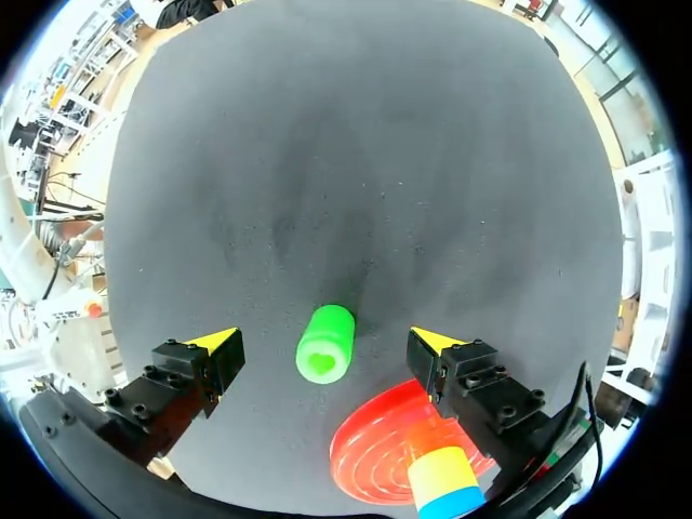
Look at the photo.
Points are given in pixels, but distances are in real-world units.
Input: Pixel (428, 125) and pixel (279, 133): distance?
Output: 104 mm
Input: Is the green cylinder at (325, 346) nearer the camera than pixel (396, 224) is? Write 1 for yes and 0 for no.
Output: 1
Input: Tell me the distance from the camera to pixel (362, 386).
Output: 132 mm
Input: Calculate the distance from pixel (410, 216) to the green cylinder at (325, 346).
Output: 90 mm
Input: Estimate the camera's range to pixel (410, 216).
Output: 131 mm
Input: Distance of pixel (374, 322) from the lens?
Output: 132 mm
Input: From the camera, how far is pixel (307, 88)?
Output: 139 mm
